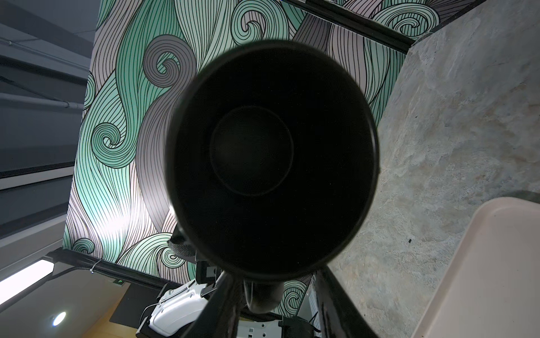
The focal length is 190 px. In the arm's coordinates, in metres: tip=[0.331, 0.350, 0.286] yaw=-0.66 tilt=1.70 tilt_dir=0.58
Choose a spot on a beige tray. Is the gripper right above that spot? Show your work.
Beige tray: pixel (484, 302)
Spot straight below the gripper: right of the picture
Gap right in the picture ≈ -0.014 m
Gap up in the picture ≈ 0.118 m
Picture right, in the arm's axes = (cos(yaw), sin(yaw)) = (cos(-0.66), sin(-0.66)) = (0.790, -0.613)
Picture up, in the arm's axes = (-sin(yaw), cos(yaw)) = (0.613, 0.790)
Move = gap right × picture right + gap up × picture up = -0.014 × (0.790, -0.613) + 0.118 × (0.613, 0.790) = (0.061, 0.102) m
Target = tip + move = (0.331, 0.350) + (0.061, 0.102) = (0.392, 0.452) m
Distance to move = √(0.061² + 0.102²) = 0.119 m
Lined up (within 0.02 m)? 0.119 ≥ 0.02, so no
